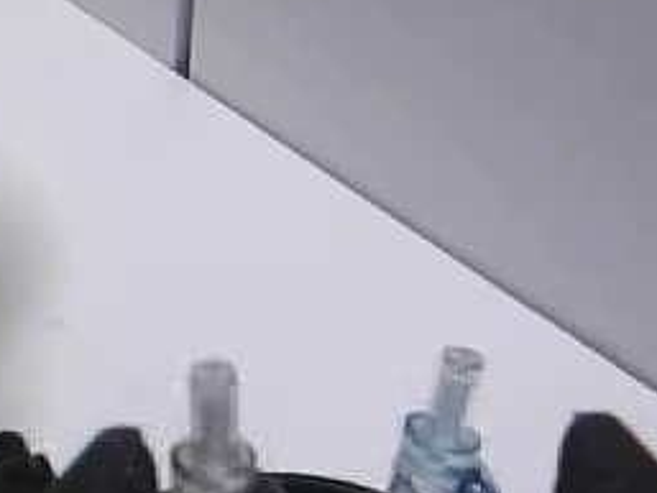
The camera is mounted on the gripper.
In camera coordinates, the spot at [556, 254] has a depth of 31.2 cm.
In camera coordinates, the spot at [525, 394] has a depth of 31.4 cm.
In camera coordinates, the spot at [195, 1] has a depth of 34.2 cm.
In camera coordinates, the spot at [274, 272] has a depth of 32.7 cm.
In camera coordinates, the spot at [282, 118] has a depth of 34.8 cm.
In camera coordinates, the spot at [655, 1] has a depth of 25.3 cm.
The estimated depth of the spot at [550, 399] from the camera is 31.4 cm.
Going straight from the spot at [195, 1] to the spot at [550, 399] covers 14.3 cm.
